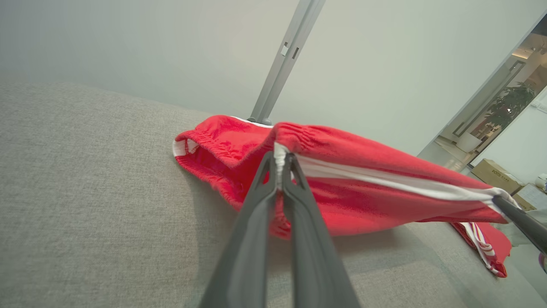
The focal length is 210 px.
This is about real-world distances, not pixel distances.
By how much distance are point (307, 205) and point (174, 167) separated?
0.19 m

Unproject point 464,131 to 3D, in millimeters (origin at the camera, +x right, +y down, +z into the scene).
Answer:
(4174, -335, 4402)

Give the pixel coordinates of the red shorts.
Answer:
(342, 171)

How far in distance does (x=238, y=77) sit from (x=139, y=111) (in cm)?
39.9

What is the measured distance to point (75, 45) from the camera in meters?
0.47

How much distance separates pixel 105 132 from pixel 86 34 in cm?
43.3

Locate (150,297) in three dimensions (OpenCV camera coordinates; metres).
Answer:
(-0.078, 0.095, 0.126)

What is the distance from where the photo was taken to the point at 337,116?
85.8 centimetres

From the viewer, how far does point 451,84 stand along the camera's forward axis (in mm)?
943

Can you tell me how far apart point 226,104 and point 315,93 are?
1.060 ft

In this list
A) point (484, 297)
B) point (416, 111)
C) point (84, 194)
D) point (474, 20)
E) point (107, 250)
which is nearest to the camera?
point (107, 250)

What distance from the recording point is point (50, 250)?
121 mm

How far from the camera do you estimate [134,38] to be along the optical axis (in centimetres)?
49.7

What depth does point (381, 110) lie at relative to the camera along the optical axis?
91.3 centimetres

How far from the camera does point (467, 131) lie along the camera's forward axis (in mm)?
4340

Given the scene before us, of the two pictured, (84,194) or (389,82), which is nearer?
(84,194)

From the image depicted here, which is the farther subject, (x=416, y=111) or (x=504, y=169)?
(x=504, y=169)

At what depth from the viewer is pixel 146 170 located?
199 mm
